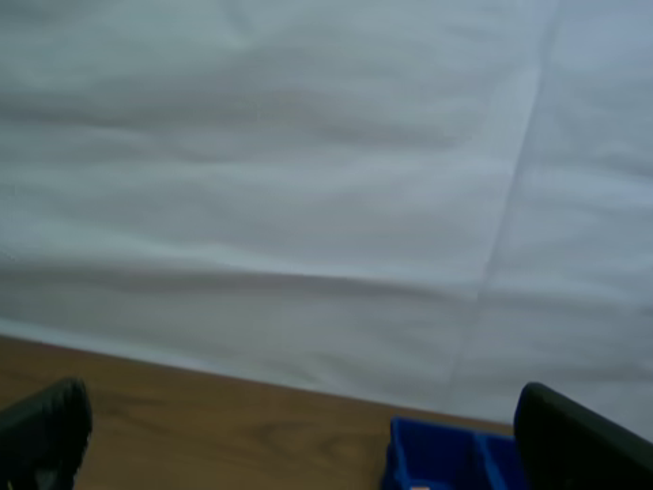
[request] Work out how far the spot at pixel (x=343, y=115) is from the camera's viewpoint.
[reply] Somewhere near 527 mm.
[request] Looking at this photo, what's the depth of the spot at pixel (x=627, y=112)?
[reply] It's 522 mm away.
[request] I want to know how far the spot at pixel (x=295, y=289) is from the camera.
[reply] The depth is 594 mm.
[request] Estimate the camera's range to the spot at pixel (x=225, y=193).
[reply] Its depth is about 560 mm.
